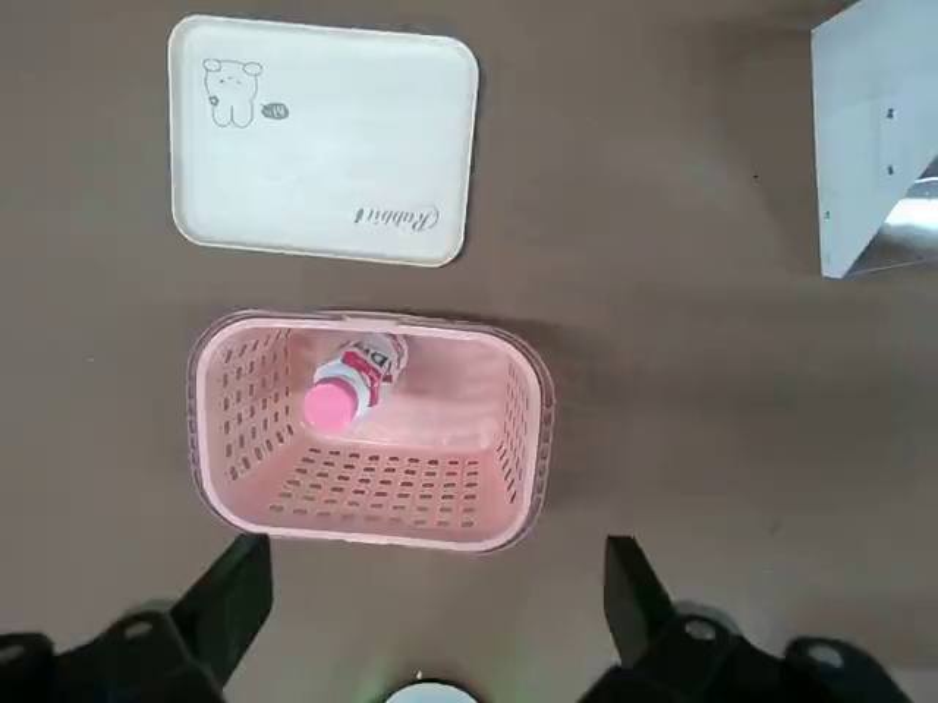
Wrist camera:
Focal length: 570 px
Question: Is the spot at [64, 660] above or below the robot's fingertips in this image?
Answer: Below

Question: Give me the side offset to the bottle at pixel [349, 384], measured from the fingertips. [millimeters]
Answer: Left by 91 mm

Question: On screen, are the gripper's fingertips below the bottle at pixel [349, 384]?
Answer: Yes

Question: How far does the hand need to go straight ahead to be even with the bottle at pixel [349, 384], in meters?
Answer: 0.29 m

